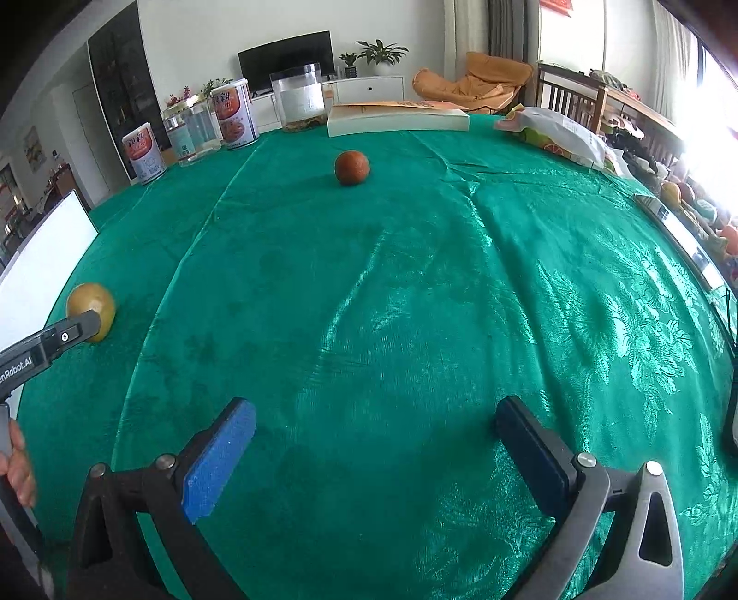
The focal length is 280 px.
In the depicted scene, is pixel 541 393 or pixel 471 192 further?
pixel 471 192

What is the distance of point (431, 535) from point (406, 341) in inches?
3.45

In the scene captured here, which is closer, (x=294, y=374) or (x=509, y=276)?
(x=294, y=374)

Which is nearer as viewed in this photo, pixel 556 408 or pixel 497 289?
pixel 556 408

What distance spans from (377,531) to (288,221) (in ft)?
0.683

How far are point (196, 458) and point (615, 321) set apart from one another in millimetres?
214

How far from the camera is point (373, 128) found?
0.334m

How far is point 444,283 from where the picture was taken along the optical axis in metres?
0.154

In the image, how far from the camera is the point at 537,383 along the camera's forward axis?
4.47 inches

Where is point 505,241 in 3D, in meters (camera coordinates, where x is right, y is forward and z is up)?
(0.090, 0.173, 0.051)

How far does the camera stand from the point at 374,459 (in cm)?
10.2

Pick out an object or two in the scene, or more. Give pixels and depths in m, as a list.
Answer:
- book (397,120): 0.326 m
- bag (561,134): 0.258 m

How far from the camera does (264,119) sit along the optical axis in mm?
2026

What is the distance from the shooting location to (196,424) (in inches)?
4.44

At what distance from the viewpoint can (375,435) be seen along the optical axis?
0.108 m

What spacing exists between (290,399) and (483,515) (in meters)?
0.096

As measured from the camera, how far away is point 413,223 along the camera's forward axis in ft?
0.624

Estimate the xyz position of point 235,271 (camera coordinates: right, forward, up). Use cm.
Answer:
(-9.4, 17.7, 3.1)
